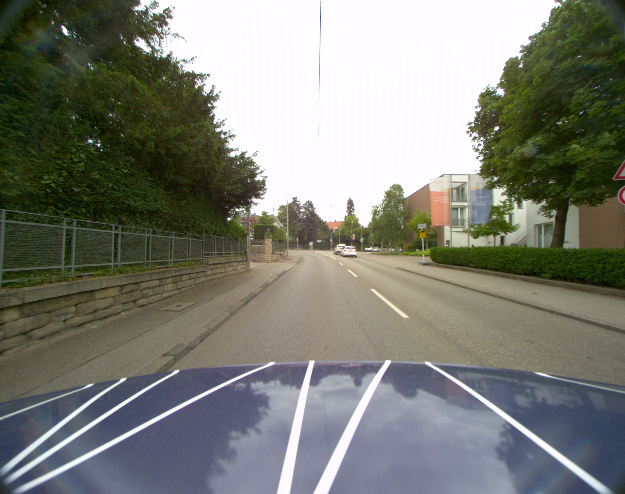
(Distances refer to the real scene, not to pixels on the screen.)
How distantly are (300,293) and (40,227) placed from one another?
6.15 metres

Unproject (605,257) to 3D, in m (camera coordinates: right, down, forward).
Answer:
(8.89, 0.32, 6.84)

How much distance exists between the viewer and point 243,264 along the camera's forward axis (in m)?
12.0

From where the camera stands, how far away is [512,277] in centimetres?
992

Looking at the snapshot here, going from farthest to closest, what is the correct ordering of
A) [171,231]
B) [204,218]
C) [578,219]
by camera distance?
[578,219]
[204,218]
[171,231]

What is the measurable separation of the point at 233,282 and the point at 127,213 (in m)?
5.22

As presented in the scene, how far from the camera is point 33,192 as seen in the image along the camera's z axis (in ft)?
10.7

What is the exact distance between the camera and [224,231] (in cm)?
976

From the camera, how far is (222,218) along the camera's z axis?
9.63 m

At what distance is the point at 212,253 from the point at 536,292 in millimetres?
11643

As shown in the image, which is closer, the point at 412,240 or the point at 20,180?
the point at 20,180

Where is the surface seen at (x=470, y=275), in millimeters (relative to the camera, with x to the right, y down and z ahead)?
(8187, 1482, 11670)

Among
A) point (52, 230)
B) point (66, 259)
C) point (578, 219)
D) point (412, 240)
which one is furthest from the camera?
point (412, 240)

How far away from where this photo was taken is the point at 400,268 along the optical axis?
1608cm

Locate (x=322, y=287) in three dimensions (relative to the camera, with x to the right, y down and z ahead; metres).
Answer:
(0.40, 1.58, 8.87)

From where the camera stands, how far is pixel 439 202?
1813cm

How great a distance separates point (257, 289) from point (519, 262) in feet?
36.4

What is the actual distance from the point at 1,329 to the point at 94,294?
3.71ft

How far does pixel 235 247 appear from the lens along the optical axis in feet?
36.9

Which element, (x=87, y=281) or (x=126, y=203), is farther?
(x=126, y=203)

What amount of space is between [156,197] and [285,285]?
18.3ft

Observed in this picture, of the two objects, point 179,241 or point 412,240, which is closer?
point 179,241

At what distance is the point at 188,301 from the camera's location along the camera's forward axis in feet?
20.8
